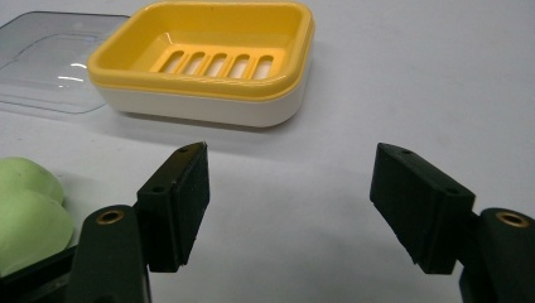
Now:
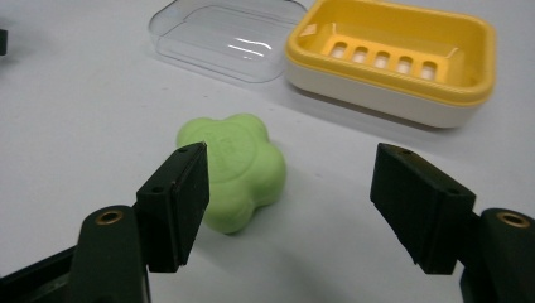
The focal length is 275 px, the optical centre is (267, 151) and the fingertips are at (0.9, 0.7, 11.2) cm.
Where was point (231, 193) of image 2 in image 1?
out of view
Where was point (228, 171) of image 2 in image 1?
out of view
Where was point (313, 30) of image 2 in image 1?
[135, 46]
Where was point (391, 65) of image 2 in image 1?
[225, 66]
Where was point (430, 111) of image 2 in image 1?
[245, 111]
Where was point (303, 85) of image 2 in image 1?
[121, 107]
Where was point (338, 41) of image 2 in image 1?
[175, 50]
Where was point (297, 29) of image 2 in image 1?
[99, 50]
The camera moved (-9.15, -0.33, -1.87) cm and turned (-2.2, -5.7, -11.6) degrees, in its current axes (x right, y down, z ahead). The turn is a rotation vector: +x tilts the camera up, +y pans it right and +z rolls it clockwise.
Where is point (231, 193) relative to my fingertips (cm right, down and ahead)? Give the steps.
Same point in image 1: out of view, so can't triangulate
Depth by eye ≈ 12.5 cm
Right of the camera = (x - centre x) × depth / focal length = (231 - 267) × 12.5 / 275 = -1.6 cm
Down from the camera = (y - centre y) × depth / focal length = (193 - 151) × 12.5 / 275 = 1.9 cm
Offset = (right, down, depth) - fingertips = (-1.6, 1.9, 12.5) - (0.9, 0.7, 11.2) = (-2.5, 1.2, 1.3) cm
Between the fingers? maybe
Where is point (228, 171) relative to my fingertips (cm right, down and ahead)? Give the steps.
Same point in image 1: out of view, so can't triangulate
Depth by eye ≈ 13.0 cm
Right of the camera = (x - centre x) × depth / focal length = (228 - 267) × 13.0 / 275 = -1.8 cm
Down from the camera = (y - centre y) × depth / focal length = (171 - 151) × 13.0 / 275 = 0.9 cm
Offset = (right, down, depth) - fingertips = (-1.8, 0.9, 13.0) - (0.9, 0.7, 11.2) = (-2.7, 0.2, 1.8) cm
Between the fingers? no
